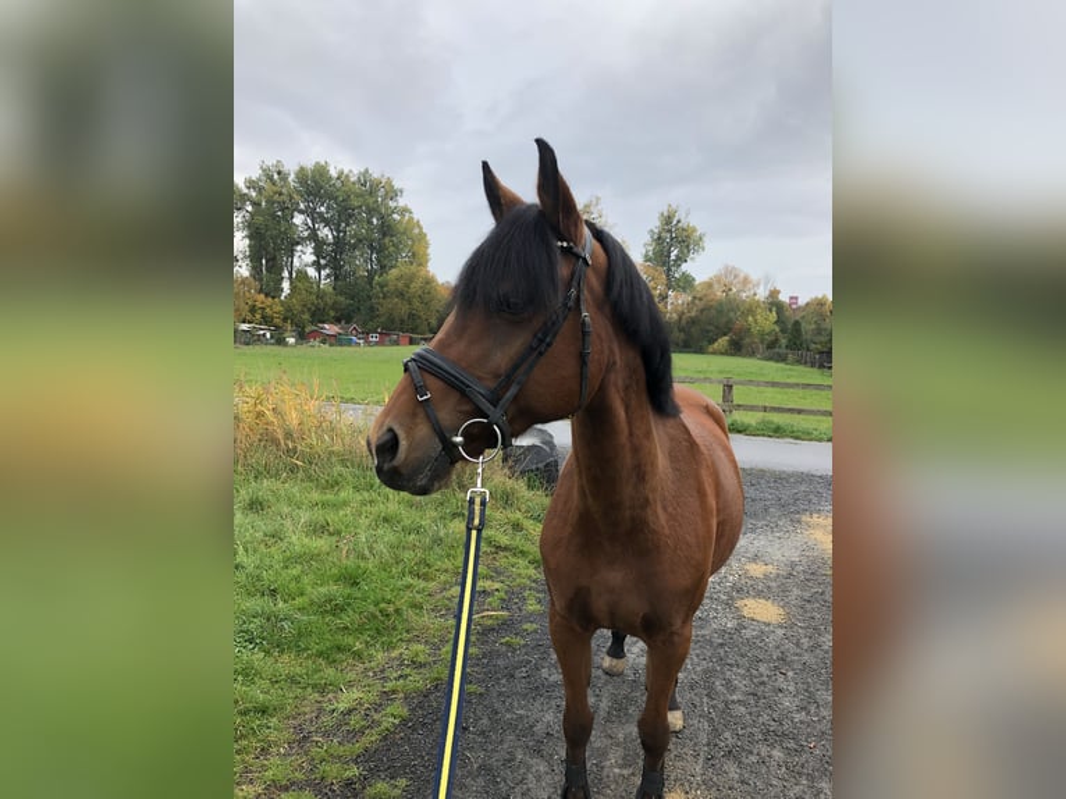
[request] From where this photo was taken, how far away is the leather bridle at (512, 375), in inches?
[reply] approx. 51.9 in
